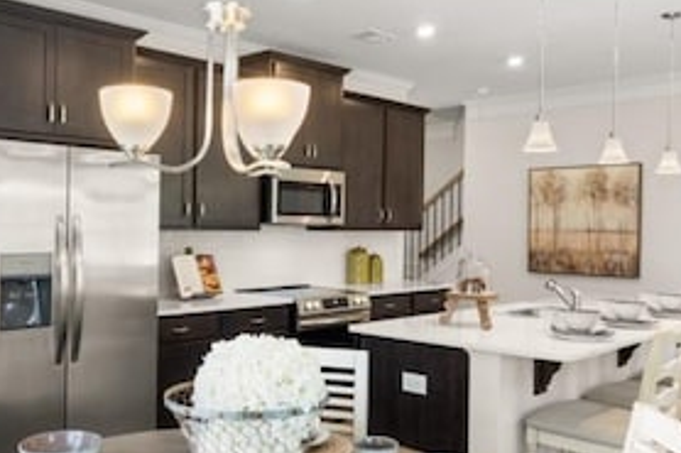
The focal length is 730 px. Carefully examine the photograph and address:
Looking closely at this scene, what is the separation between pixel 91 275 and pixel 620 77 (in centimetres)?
495

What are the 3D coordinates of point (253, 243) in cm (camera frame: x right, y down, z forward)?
(-65, 12, 531)

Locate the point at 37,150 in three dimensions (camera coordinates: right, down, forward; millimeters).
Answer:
(-1386, -347, 3211)

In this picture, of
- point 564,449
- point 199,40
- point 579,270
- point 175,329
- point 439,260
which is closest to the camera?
point 564,449

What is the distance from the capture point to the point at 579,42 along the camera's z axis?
17.2 ft

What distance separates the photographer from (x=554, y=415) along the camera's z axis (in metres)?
3.35

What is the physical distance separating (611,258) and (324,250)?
103 inches

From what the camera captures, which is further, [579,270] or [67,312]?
[579,270]

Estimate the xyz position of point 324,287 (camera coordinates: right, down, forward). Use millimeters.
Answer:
(-146, 461, 5588)

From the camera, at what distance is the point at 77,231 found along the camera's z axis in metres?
3.37

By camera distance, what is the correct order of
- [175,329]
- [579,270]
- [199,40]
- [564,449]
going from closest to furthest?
[564,449]
[175,329]
[199,40]
[579,270]

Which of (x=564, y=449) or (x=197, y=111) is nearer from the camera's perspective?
(x=564, y=449)

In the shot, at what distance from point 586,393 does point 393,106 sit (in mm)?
2987

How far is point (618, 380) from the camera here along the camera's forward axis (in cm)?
426

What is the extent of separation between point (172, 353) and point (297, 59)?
219 centimetres

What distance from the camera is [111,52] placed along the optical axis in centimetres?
378

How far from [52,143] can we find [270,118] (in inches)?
86.7

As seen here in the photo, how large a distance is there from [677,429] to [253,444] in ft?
2.77

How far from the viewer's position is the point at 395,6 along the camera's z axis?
169 inches

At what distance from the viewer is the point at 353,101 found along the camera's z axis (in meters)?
5.69

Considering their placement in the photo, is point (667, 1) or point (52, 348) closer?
point (52, 348)

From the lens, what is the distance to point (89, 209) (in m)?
3.43

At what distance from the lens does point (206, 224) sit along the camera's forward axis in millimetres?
4562
